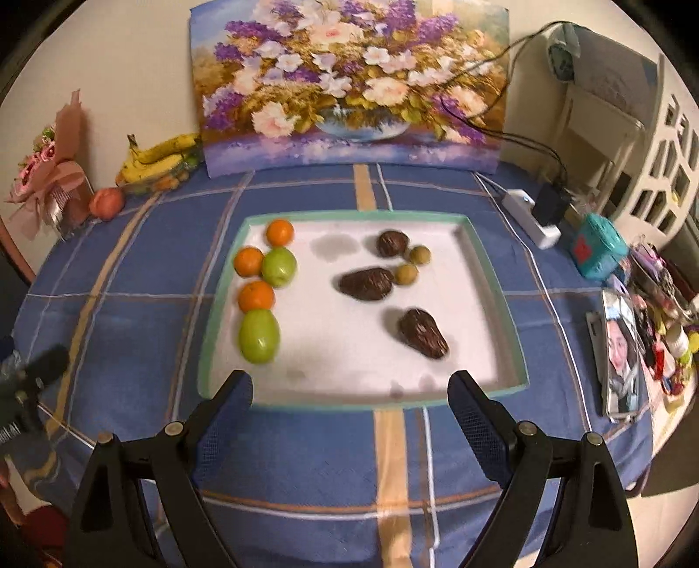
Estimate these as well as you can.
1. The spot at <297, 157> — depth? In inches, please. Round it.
About 18 inches
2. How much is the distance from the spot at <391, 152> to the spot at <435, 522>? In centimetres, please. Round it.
About 54 centimetres
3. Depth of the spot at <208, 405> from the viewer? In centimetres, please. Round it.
About 8 centimetres
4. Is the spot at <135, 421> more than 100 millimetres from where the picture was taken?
Yep
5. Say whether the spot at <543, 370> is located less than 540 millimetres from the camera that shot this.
Yep
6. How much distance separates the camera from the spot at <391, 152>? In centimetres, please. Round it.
About 44 centimetres
